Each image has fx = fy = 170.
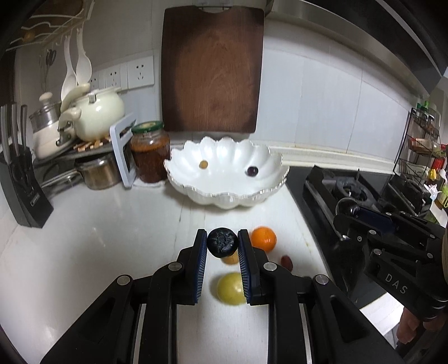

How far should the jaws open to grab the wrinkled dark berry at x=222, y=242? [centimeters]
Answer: 2.2
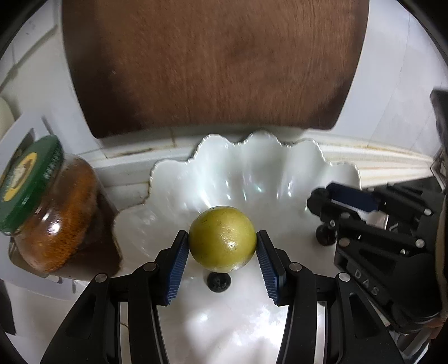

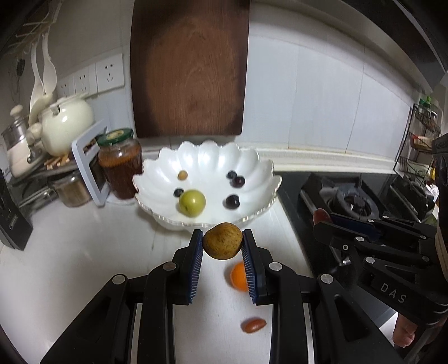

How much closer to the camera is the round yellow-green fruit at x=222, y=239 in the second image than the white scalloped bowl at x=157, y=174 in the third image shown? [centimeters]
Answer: 27.3
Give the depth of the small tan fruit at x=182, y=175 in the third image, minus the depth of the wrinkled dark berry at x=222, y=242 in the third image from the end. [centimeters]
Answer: 28.9
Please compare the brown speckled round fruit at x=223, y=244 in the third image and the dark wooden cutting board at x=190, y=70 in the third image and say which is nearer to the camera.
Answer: brown speckled round fruit
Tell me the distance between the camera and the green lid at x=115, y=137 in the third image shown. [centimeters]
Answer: 28.6
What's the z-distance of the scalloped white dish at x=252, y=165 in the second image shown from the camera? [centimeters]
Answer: 19.0
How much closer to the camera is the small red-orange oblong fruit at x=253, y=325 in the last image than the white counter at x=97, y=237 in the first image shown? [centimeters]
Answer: 11.0
